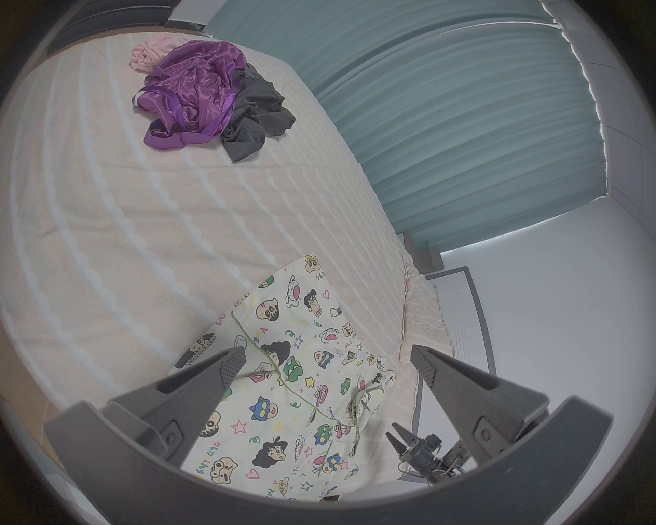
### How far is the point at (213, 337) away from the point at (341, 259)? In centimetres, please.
about 39.4 centimetres

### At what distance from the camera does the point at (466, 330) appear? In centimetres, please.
about 88.9 centimetres

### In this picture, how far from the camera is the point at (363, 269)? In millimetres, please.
about 630 millimetres

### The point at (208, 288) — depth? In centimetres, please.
about 22.2 centimetres

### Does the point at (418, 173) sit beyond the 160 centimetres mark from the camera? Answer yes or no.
no

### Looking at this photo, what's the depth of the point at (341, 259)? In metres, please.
about 0.527 metres

